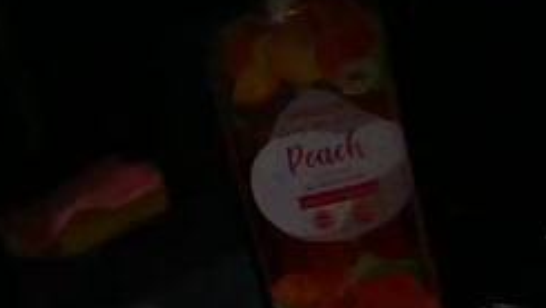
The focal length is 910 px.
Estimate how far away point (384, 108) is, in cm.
44.7
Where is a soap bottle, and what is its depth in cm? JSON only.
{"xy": [301, 70], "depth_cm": 44.1}
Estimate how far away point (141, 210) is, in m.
0.509
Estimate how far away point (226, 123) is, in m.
0.465
